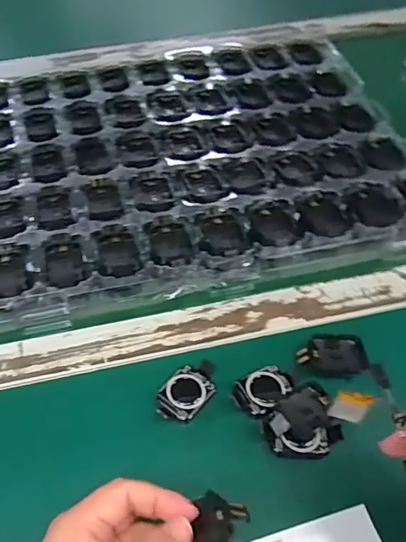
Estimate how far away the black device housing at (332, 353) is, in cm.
37.5
